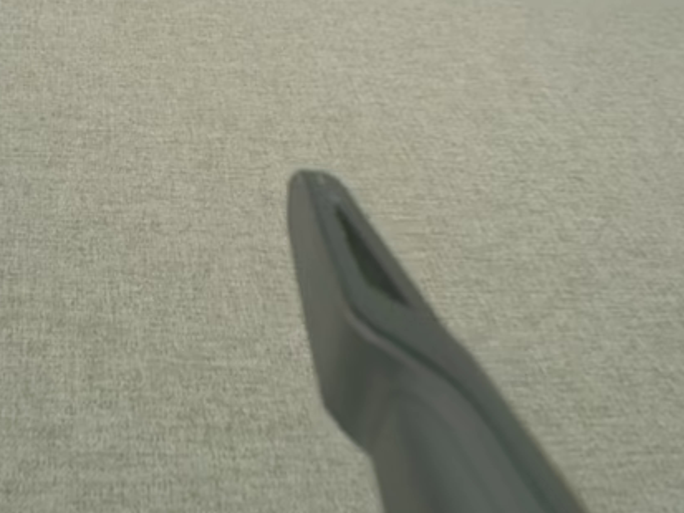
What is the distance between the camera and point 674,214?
12.17 inches

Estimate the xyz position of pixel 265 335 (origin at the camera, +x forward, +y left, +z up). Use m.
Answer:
(0.226, 0.020, -0.021)

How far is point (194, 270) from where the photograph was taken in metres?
0.235

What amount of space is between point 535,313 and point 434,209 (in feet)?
0.148

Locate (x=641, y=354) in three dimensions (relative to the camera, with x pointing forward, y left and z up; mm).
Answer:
(258, -80, -25)

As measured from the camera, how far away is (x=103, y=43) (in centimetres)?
31.0

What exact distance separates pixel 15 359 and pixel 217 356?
53 millimetres

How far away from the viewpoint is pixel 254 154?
0.915 ft

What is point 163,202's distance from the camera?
0.251 meters

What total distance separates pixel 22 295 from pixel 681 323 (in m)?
0.190

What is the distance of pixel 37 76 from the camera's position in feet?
0.932

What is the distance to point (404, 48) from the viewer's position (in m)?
0.358

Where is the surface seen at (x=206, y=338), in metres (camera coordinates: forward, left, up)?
(0.220, 0.035, -0.022)

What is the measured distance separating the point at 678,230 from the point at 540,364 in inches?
3.46

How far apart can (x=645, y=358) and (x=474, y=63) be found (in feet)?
0.493

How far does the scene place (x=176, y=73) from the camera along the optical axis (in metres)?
0.306

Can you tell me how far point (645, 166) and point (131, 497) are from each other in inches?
8.87

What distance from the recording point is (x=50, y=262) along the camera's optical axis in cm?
22.3
